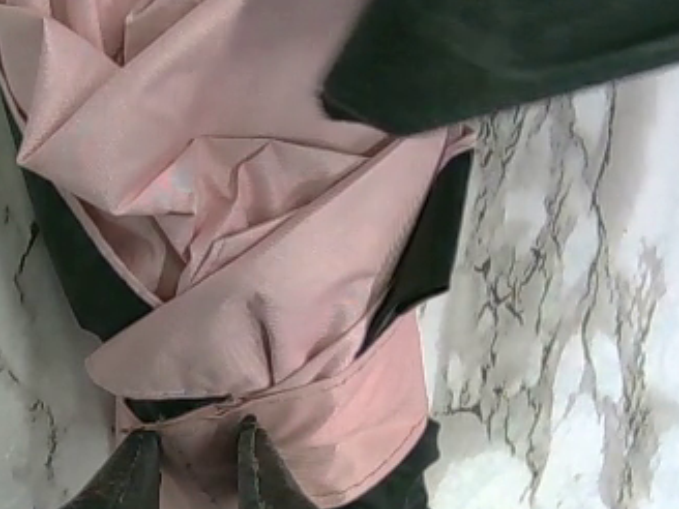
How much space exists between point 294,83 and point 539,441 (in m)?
0.173

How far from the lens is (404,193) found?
0.416 feet

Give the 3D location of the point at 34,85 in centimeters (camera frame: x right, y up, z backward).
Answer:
(-4.4, 2.5, -11.6)

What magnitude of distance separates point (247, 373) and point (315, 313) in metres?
0.016

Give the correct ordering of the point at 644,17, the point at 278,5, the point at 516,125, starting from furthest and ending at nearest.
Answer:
the point at 516,125
the point at 278,5
the point at 644,17

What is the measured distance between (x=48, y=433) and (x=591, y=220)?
6.29 inches

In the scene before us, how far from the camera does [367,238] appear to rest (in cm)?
12.6

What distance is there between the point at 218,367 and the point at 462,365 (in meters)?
0.111

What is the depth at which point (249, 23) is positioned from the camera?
113mm

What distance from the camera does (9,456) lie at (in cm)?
15.9

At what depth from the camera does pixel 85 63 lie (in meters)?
0.115

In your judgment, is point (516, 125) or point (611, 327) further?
point (611, 327)

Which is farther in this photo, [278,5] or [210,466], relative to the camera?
[210,466]

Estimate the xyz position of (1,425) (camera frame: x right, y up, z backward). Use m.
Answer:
(-0.069, -0.035, -0.157)

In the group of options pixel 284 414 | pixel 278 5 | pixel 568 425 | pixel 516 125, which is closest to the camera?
pixel 278 5

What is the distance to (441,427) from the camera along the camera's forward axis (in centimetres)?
22.9

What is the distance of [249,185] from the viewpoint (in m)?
0.122

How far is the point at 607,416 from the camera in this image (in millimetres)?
269

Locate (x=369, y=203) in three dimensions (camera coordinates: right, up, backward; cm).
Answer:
(0.4, 0.7, -12.4)

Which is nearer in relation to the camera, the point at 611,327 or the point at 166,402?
the point at 166,402

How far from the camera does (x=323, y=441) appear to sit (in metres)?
0.142

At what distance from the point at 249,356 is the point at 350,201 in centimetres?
3.0
